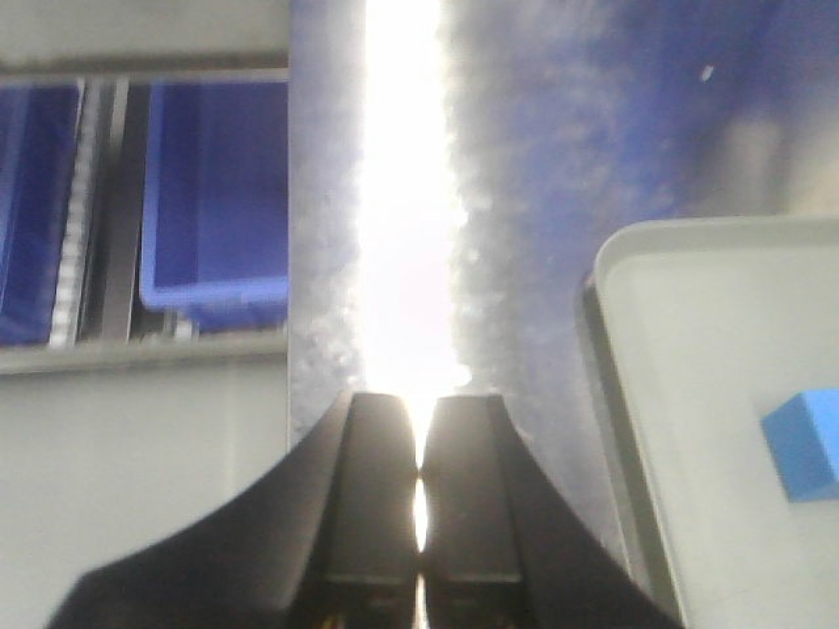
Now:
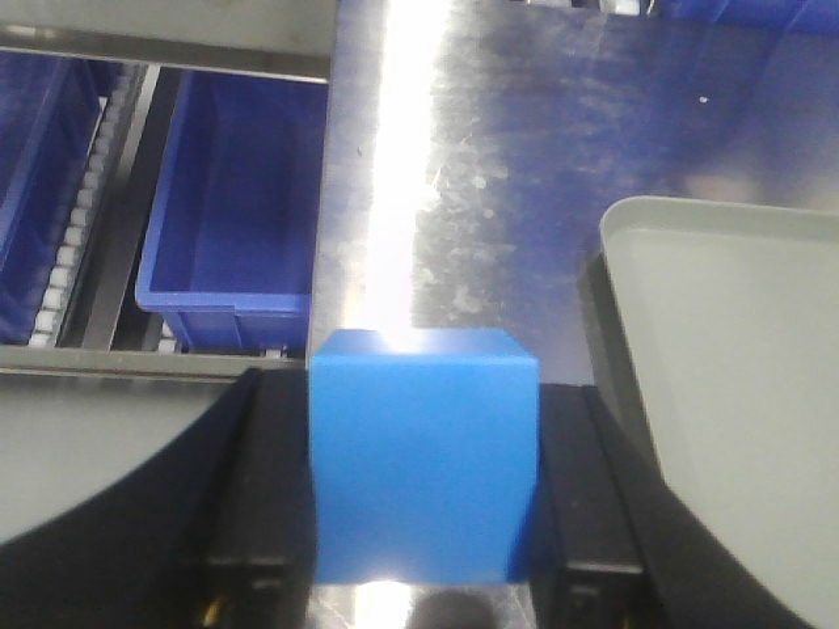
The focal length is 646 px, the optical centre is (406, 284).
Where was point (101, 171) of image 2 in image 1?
[91, 154]
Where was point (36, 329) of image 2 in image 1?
[54, 325]
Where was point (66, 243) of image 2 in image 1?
[68, 235]
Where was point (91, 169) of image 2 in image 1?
[80, 154]
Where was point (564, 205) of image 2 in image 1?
[555, 233]
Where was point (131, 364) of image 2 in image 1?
[152, 353]
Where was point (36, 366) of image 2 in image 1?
[59, 365]
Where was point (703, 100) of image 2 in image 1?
[707, 71]
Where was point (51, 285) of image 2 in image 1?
[61, 279]
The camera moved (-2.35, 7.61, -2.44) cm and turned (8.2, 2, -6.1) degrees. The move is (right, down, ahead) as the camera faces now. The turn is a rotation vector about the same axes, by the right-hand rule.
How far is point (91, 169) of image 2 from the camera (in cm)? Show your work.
Match in image 1: (80, 154)
Lens distortion: small
With the camera's turn undone = (80, 154) rotated by (-8.2, -2, 6.1) degrees = (70, 212)
Disparity in y = 212 − 169 = 43 px
Pixels from centre = 212 − 284 = -72 px
Depth = (focal length × move down − pixels from centre × move ahead) / disparity = (646 × 7.61 − (-72) × (-2.44)) / 43 = (4916.06 − 175.68) / 43 = 4740.38 / 43 = 110.2 cm
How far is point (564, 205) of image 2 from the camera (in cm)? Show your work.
Match in image 1: (555, 233)
Lens distortion: small
With the camera's turn undone = (555, 233) rotated by (-8.2, -2, 6.1) degrees = (531, 340)
Disparity in y = 340 − 205 = 135 px
Pixels from centre = 340 − 284 = 56 px
Depth = (focal length × move down − pixels from centre × move ahead) / disparity = (646 × 7.61 − 56 × (-2.44)) / 135 = (4916.06 − (-136.64)) / 135 = 5052.7 / 135 = 37.4 cm
